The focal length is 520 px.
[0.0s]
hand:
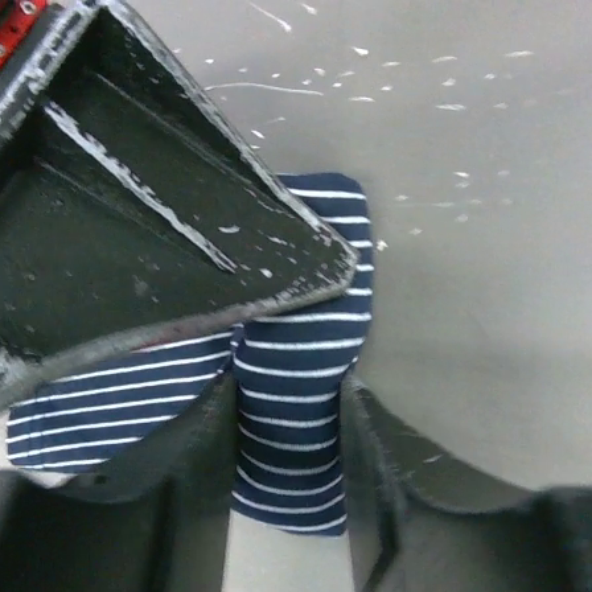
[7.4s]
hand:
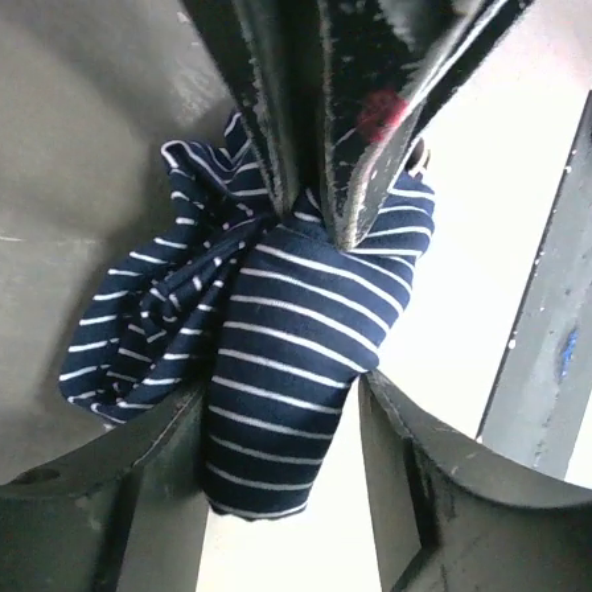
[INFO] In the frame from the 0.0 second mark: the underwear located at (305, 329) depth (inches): 5
